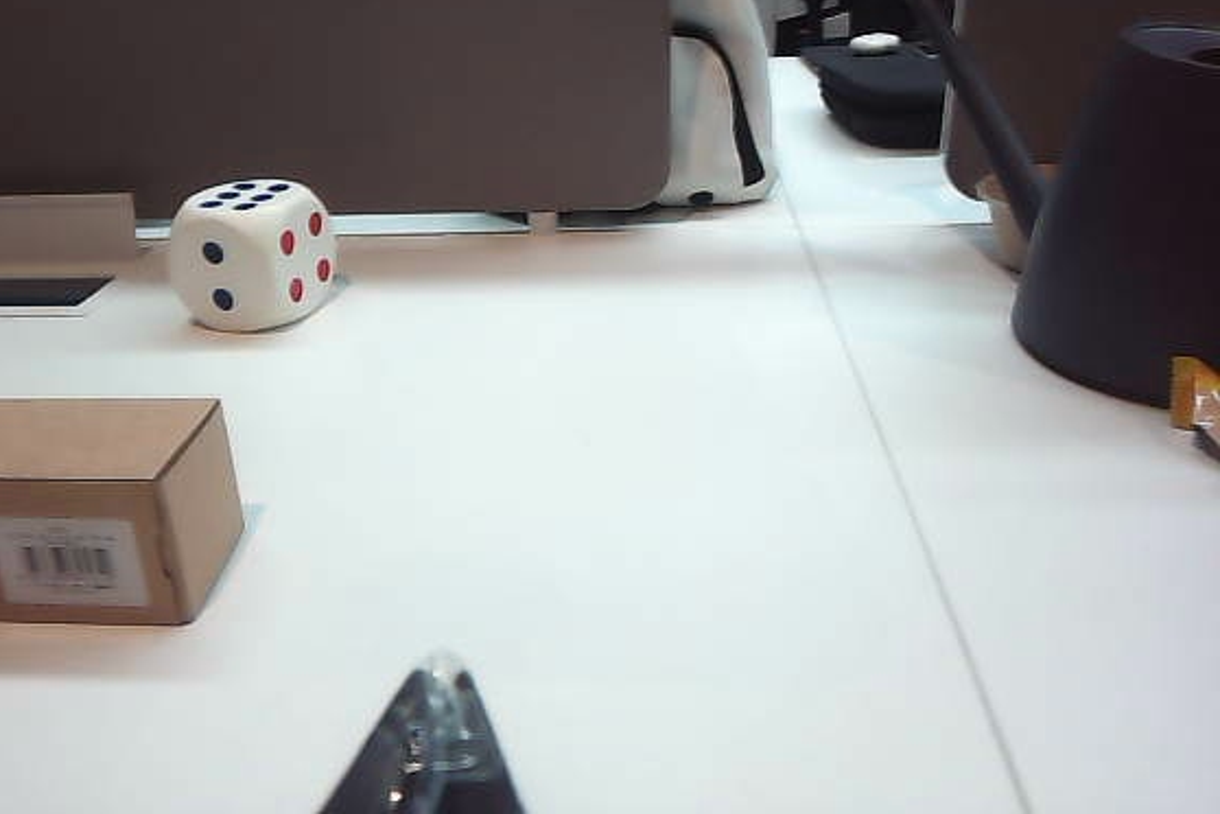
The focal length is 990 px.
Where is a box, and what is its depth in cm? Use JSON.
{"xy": [25, 510], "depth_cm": 38.0}
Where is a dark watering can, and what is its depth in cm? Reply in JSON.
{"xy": [1116, 191], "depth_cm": 49.6}
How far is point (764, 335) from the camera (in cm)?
59.9
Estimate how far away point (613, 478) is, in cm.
46.7
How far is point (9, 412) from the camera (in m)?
0.425
